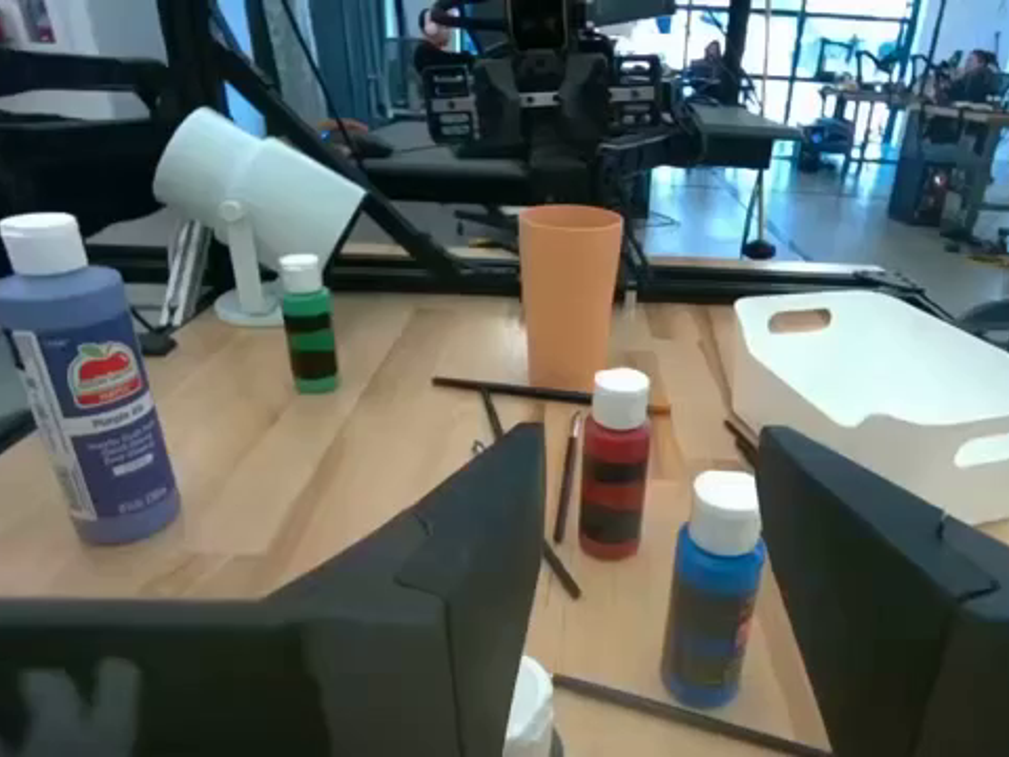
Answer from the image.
In reality, the blue bottle near (713, 589) is 33 millimeters wide.
Depth comparison of the red bottle near (619, 463) and the blue bottle near (713, 589): the farther is the red bottle.
Going straight from the blue bottle near (713, 589) to the red bottle near (619, 463) covers 96 millimeters.
